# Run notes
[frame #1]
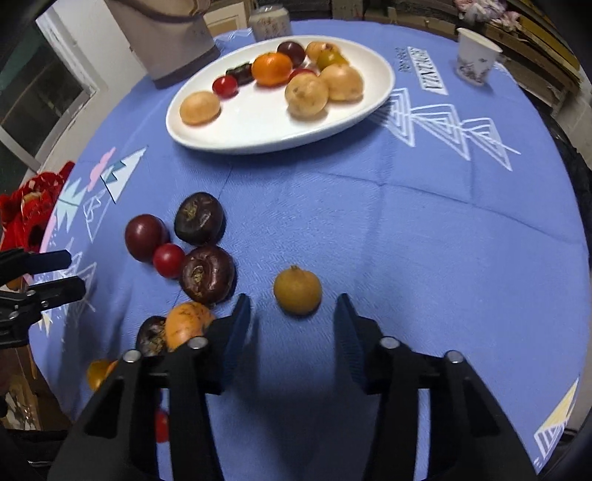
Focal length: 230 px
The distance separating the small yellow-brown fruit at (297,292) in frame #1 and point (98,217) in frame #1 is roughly 283 millimeters.
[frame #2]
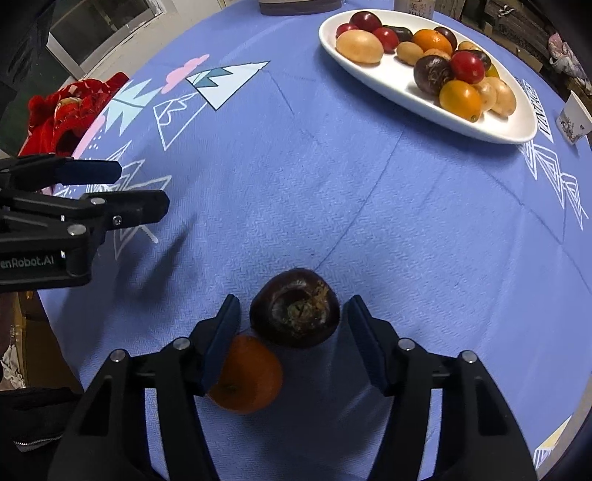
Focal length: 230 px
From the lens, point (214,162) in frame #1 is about 200 millimeters away.
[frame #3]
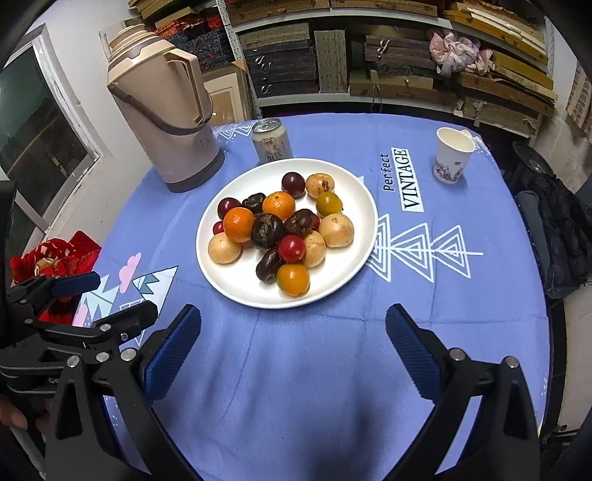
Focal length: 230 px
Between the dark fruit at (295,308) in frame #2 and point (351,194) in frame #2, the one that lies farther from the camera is point (351,194) in frame #2.
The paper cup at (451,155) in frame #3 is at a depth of 277 millimeters.
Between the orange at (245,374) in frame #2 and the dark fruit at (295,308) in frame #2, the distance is 42 millimeters.
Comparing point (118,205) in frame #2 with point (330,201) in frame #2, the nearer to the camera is point (118,205) in frame #2.
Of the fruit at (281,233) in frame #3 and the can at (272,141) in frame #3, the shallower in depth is the fruit.
